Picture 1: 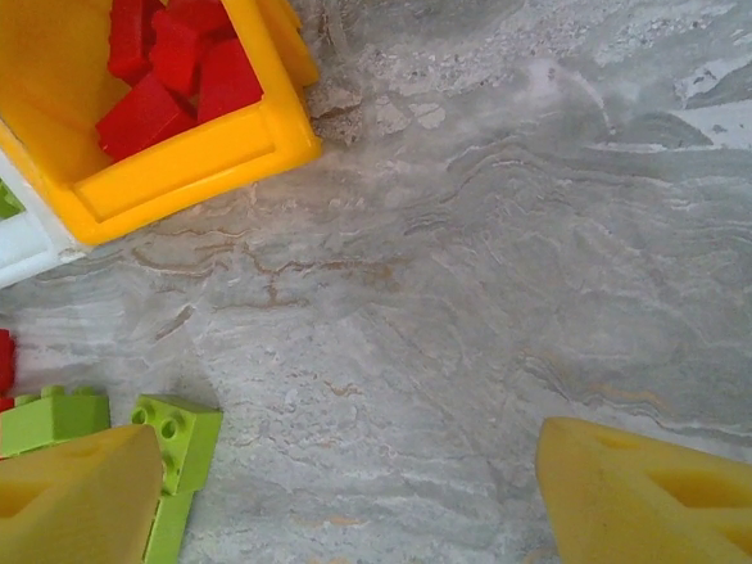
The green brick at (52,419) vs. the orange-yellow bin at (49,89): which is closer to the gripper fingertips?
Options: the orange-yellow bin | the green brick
the green brick
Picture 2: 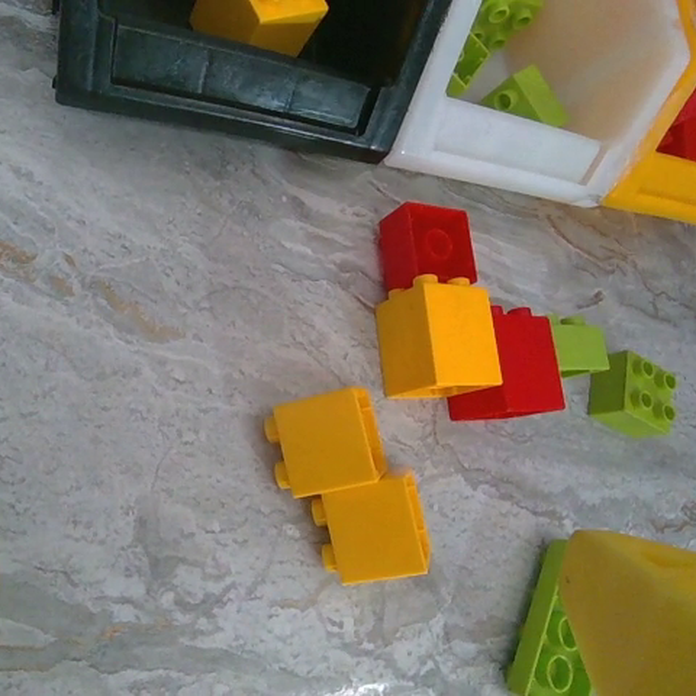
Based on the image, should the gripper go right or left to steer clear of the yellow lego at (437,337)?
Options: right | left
left
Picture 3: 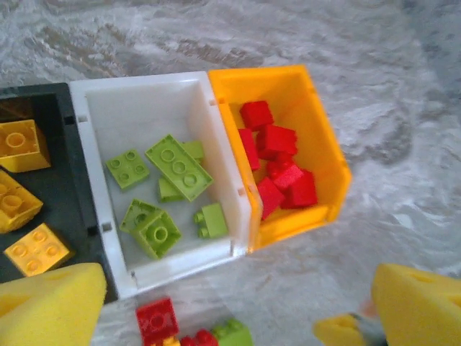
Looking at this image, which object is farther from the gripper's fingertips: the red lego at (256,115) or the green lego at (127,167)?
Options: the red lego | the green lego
the red lego
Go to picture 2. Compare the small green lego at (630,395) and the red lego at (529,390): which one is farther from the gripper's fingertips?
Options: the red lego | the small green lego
the small green lego
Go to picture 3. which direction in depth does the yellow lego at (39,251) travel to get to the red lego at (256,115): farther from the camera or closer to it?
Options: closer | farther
farther
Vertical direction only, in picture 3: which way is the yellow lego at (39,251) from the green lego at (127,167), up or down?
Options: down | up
down
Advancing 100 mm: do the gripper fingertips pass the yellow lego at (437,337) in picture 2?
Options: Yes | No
No
